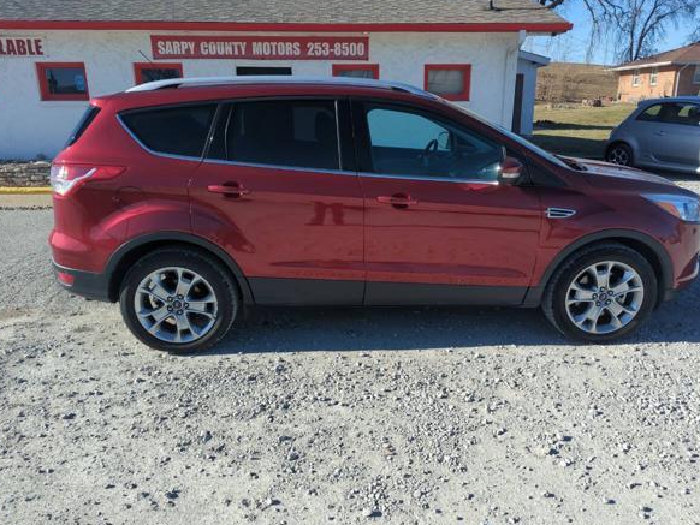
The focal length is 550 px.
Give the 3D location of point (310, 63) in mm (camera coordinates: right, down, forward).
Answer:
(-799, -4086, 11321)

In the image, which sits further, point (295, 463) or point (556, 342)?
point (556, 342)

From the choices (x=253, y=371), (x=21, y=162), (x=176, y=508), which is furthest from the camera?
(x=21, y=162)

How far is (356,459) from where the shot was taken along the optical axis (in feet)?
9.08

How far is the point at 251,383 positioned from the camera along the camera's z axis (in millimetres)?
3455

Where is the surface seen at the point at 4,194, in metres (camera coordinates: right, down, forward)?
(-6.10, -1.21, 9.78)

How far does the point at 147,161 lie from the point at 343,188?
4.22 ft

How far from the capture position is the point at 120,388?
3418mm

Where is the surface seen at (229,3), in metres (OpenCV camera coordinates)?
(-2.66, -5.72, 12.20)

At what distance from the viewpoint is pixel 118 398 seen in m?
3.31

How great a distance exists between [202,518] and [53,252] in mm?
2366

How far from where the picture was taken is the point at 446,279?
3.84m

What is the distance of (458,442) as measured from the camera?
289 cm

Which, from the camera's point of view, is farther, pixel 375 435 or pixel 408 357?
pixel 408 357

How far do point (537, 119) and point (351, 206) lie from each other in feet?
82.4

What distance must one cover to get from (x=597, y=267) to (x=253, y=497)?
277 cm

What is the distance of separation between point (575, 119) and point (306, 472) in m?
27.2

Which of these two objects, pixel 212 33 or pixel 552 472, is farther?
pixel 212 33

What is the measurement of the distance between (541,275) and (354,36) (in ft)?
28.9

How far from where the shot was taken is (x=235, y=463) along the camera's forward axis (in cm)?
274

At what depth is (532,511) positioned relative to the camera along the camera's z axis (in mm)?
2425

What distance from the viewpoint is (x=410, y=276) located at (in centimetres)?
382

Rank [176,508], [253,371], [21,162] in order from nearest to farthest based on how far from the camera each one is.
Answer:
[176,508], [253,371], [21,162]
